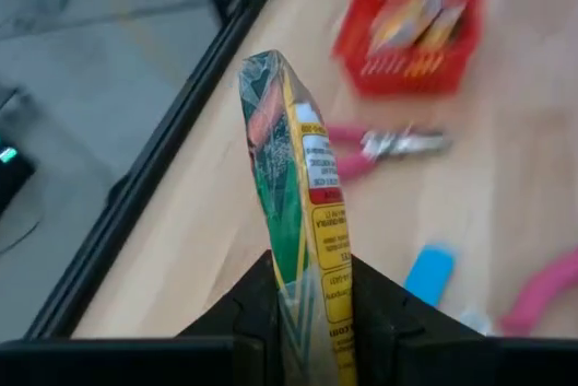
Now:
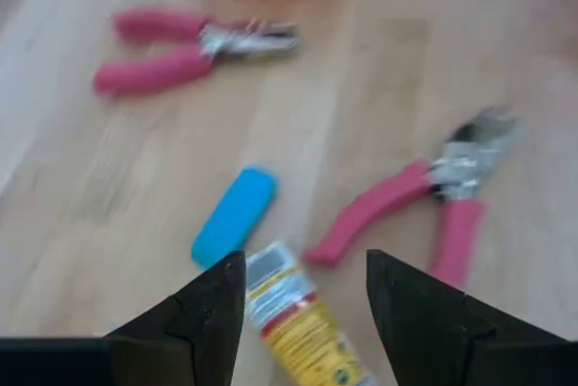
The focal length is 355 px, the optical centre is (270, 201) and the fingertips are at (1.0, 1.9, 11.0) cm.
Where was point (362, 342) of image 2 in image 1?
out of view
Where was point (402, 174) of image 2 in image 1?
out of view
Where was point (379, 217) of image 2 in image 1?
[568, 286]
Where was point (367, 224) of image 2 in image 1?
[557, 293]
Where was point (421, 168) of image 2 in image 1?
out of view
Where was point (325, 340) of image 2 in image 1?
out of view
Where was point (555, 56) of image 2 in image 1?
out of view
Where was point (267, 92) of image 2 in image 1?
[427, 182]
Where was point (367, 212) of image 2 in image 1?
[554, 282]
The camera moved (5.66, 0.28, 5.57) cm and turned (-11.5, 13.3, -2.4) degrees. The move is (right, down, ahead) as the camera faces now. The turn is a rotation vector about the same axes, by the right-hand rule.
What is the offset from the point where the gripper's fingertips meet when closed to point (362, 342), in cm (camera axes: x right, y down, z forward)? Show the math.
In image 1: out of view, so can't triangulate
Depth ≈ 15.7 cm
Right of the camera = (x - centre x) * depth / focal length = (362 - 270) * 15.7 / 355 = 4.1 cm
Down from the camera = (y - centre y) * depth / focal length = (342 - 201) * 15.7 / 355 = 6.2 cm
From the fingertips = (right, down, depth) - fingertips = (4.1, 6.2, 15.7) - (1.0, 1.9, 11.0) = (3.1, 4.3, 4.7) cm
Would the fingertips close on that exact spot? no
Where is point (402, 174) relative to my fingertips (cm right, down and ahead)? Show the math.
In image 1: out of view, so can't triangulate
Depth ≈ 17.2 cm
Right of the camera = (x - centre x) * depth / focal length = (402 - 270) * 17.2 / 355 = 6.4 cm
Down from the camera = (y - centre y) * depth / focal length = (174 - 201) * 17.2 / 355 = -1.3 cm
From the fingertips = (right, down, depth) - fingertips = (6.4, -1.3, 17.2) - (1.0, 1.9, 11.0) = (5.4, -3.2, 6.2) cm
Would the fingertips close on that exact spot? no
